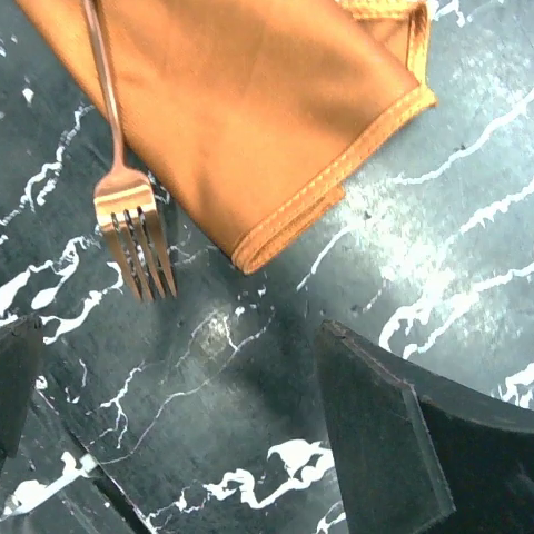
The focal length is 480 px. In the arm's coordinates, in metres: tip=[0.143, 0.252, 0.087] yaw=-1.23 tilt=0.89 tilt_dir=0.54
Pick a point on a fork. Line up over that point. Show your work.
Fork: pixel (125, 203)
Going straight down, the gripper lands at: (219, 308)
Gap right in the picture ~ -0.036 m
Gap up in the picture ~ 0.046 m
Picture right, in the arm's axes = (cos(yaw), sin(yaw)) = (cos(-1.23), sin(-1.23)) = (0.334, -0.942)
Picture up, in the arm's axes = (-sin(yaw), cos(yaw)) = (0.942, 0.334)
Move = gap right * picture right + gap up * picture up = -0.036 * (0.334, -0.942) + 0.046 * (0.942, 0.334) = (0.031, 0.049) m
Target = tip + move = (0.143, 0.252) + (0.031, 0.049) = (0.174, 0.301) m
Distance to move = sqrt(0.031**2 + 0.049**2) = 0.058 m
Lined up before moving (within 0.02 m)? 0.058 >= 0.02, so no
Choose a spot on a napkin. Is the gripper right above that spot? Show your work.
Napkin: pixel (269, 86)
Going straight down, the gripper lands at: (219, 308)
Gap right in the picture ~ 0.025 m
Gap up in the picture ~ 0.091 m
Picture right, in the arm's axes = (cos(yaw), sin(yaw)) = (cos(-1.23), sin(-1.23)) = (0.334, -0.942)
Picture up, in the arm's axes = (-sin(yaw), cos(yaw)) = (0.942, 0.334)
Move = gap right * picture right + gap up * picture up = 0.025 * (0.334, -0.942) + 0.091 * (0.942, 0.334) = (0.094, 0.007) m
Target = tip + move = (0.143, 0.252) + (0.094, 0.007) = (0.237, 0.259) m
Distance to move = sqrt(0.094**2 + 0.007**2) = 0.094 m
Lined up (within 0.02 m)? 0.094 >= 0.02, so no
